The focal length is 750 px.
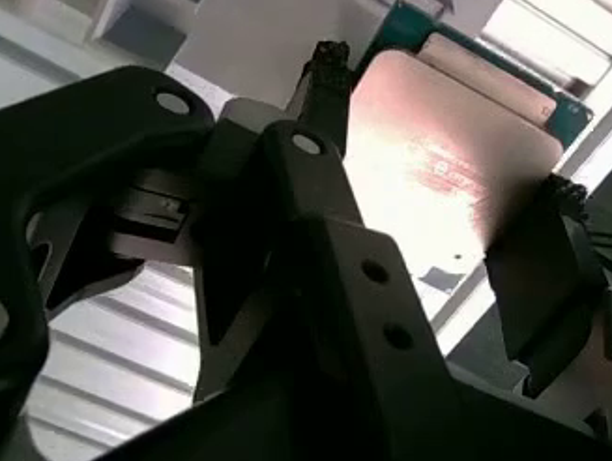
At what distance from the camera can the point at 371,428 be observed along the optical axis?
6.7 cm

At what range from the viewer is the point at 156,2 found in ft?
1.054

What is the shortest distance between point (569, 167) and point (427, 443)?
1.030 feet

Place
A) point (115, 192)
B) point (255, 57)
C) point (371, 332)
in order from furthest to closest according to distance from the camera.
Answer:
point (255, 57) > point (115, 192) > point (371, 332)

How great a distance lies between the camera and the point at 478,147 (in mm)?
139

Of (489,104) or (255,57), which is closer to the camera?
(489,104)

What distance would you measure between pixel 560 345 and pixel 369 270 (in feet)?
0.174

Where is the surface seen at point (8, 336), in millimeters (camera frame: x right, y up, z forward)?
(-25, -9, 67)

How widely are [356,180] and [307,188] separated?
4.9cm

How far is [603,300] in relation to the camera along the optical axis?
11.6 centimetres

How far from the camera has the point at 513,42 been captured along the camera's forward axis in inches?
12.72

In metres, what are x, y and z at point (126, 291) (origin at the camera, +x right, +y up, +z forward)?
(-0.099, -0.034, 0.427)

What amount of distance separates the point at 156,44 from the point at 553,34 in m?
0.171

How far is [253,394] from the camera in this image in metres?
0.076

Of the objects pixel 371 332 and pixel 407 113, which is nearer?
pixel 371 332

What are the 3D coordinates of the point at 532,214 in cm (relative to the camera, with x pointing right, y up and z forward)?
(4.5, 0.3, 14.4)

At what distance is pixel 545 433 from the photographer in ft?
0.277

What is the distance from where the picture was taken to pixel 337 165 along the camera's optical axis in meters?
0.106

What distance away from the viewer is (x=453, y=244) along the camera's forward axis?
15.3 cm

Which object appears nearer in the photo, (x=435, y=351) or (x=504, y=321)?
(x=435, y=351)

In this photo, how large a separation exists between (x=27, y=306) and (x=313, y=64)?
0.082 m

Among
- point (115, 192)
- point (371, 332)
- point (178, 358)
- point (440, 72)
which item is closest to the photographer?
point (371, 332)

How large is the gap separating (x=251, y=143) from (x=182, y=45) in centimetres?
23.1
